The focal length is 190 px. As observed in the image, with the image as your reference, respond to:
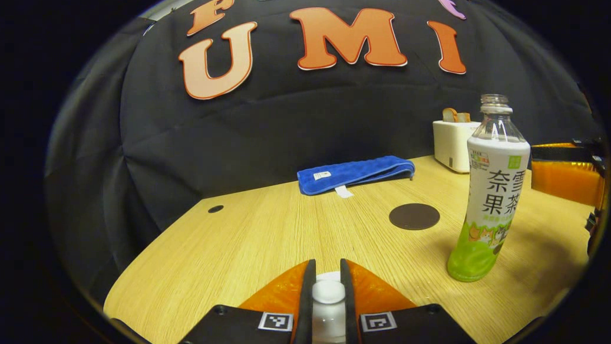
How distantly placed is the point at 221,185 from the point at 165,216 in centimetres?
34.0

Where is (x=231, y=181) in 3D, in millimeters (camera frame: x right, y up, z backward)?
(-287, -37, -687)

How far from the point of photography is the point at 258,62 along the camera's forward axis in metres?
0.52

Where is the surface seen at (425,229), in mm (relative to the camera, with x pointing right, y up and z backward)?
(189, -101, -242)

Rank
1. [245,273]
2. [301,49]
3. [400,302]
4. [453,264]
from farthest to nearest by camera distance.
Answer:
1. [301,49]
2. [245,273]
3. [453,264]
4. [400,302]

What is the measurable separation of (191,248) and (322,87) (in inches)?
24.60

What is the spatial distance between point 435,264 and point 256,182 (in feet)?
2.08

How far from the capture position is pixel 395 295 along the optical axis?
0.257ft

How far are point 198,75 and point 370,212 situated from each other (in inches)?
29.10

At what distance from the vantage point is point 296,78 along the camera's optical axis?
543mm

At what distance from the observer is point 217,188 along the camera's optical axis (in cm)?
69.3

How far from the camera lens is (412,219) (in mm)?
279

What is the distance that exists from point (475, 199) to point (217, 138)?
70.1cm

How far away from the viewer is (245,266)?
0.26 metres

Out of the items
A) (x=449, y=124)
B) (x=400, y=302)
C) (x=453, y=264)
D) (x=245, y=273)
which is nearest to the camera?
(x=400, y=302)

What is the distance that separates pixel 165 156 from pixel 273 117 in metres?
0.46

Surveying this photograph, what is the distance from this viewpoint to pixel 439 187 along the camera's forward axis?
35.9cm

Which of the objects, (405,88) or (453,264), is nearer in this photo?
(453,264)

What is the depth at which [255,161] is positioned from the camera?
65.9 cm

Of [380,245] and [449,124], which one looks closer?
[380,245]

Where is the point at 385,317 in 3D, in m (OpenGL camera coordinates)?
(0.035, -0.076, -0.057)

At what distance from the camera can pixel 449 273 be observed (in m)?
0.14
